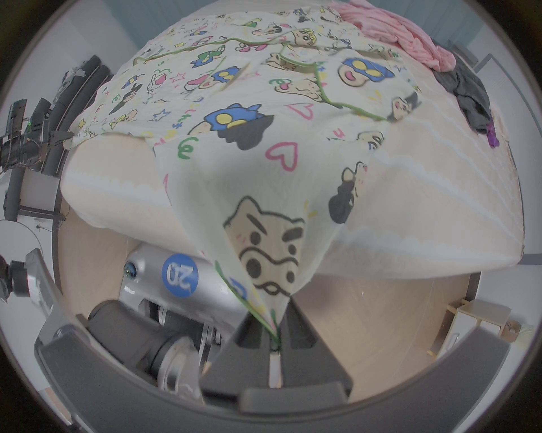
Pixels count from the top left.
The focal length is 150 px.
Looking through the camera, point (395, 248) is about 10 centimetres away.
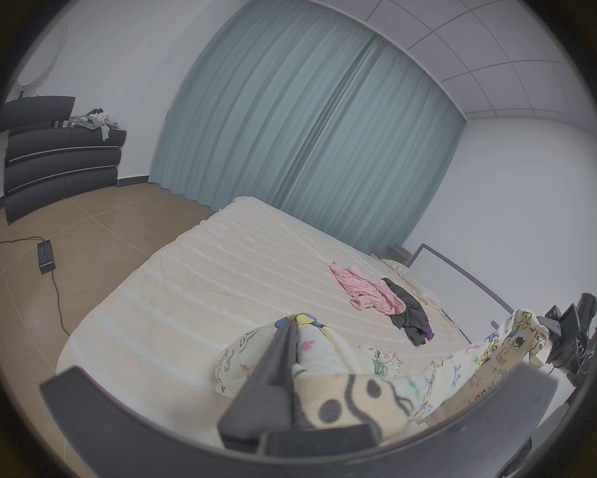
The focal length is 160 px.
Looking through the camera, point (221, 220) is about 69 centimetres away.
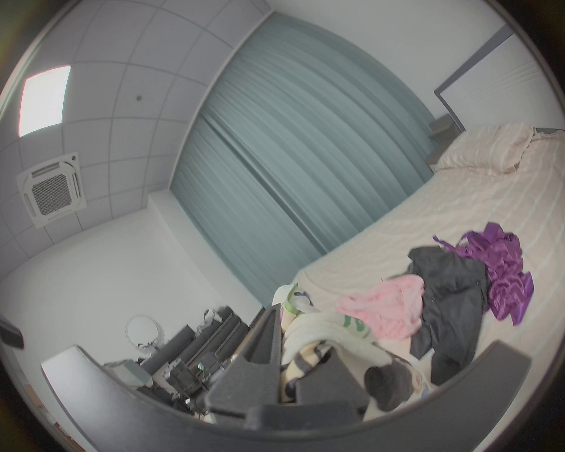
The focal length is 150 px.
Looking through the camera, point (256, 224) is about 193 centimetres away.
